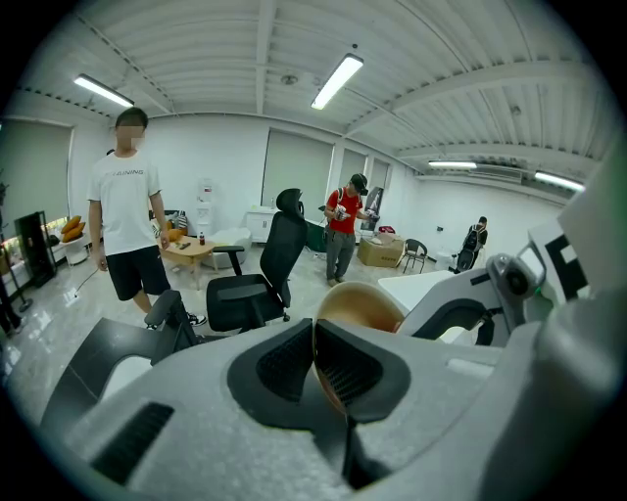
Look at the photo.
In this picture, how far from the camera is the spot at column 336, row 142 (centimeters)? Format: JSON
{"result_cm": 313.8}
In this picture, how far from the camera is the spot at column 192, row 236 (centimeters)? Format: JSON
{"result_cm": 269.1}
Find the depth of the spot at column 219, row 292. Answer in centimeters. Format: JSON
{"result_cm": 60.7}
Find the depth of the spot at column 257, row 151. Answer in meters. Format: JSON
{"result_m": 2.675}
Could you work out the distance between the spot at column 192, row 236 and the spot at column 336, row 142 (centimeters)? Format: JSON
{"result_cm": 395.4}
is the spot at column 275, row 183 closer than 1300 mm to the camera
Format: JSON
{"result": false}
